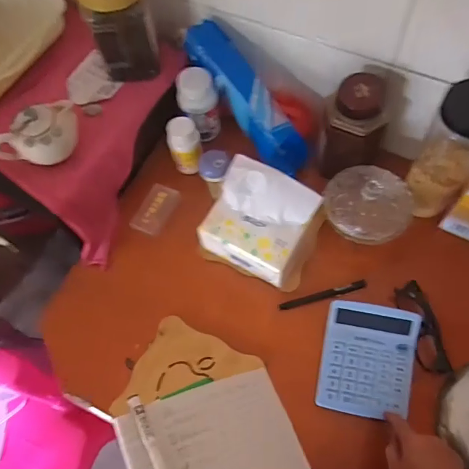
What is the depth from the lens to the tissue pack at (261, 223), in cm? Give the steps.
Opposite edges: (214, 203), (311, 252)
Actual span across the line of sight ≈ 15.2 cm
Span in the image = sqrt((311 - 214)^2 + (252 - 203)^2) = 109 px
Focal length ≈ 420 px
Depth = focal length * actual span / span in the image = 420 * 15.2 / 109 = 58.6 cm
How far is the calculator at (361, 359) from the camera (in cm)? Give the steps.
Opposite edges: (377, 304), (360, 417)
Actual span across the line of sight ≈ 15.4 cm
Span in the image = sqrt((377 - 360)^2 + (417 - 304)^2) = 114 px
Depth = focal length * actual span / span in the image = 420 * 15.4 / 114 = 56.7 cm
